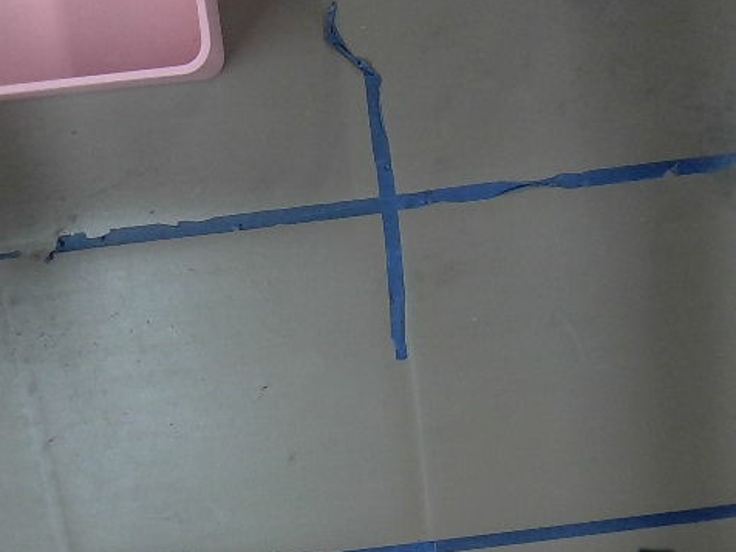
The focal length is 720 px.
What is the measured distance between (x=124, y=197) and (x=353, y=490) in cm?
24.5

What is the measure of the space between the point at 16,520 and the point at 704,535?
1.572ft

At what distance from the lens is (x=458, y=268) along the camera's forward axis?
1.522ft

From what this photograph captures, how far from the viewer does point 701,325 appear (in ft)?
1.560

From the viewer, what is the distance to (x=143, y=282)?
0.458 meters

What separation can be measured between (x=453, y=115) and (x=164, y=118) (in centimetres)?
17.7

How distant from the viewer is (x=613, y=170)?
45.7 cm

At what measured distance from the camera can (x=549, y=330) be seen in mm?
472

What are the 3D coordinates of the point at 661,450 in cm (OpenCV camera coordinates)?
(20.0, 12.0, 48.9)

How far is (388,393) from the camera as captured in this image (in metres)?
0.476

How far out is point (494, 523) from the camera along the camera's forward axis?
0.494 m

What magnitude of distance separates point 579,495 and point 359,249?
22.9 centimetres

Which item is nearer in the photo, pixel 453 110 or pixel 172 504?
pixel 453 110

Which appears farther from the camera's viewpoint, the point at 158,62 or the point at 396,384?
the point at 396,384

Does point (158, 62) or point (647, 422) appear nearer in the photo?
point (158, 62)

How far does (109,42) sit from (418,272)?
0.233 meters

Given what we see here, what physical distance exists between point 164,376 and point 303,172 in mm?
162

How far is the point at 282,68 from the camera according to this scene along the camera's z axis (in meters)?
0.440

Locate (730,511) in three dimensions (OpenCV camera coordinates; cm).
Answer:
(25.4, 16.5, 49.9)

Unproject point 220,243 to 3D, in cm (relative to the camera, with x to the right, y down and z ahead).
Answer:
(-9.4, -2.0, 45.6)

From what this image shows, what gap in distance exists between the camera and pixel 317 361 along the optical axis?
1.545 feet
